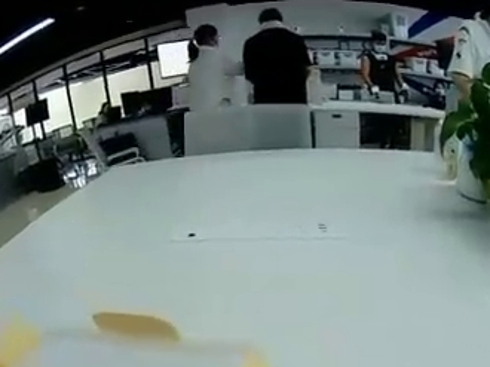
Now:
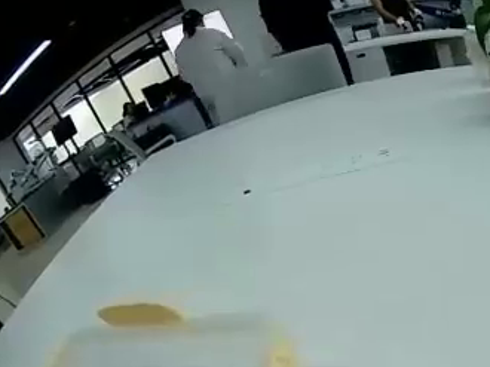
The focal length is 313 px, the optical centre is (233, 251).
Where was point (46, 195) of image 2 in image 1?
[2, 172]
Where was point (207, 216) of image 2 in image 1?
[153, 247]
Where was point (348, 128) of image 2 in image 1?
[299, 193]
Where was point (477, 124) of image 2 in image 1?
[419, 215]
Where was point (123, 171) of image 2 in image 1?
[80, 169]
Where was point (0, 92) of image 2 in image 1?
out of view
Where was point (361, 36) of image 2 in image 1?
[343, 96]
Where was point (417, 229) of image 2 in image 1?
[332, 304]
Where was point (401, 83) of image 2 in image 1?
[362, 159]
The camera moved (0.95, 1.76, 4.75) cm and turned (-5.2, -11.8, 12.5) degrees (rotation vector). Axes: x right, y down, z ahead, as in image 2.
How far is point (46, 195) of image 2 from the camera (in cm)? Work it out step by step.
Match in image 1: (2, 172)
Lens distortion: too large to triangulate
Depth by eye: about 384.8 cm
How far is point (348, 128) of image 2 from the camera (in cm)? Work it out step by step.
Match in image 1: (299, 193)
Lens distortion: too large to triangulate
Depth by eye: about 52.2 cm
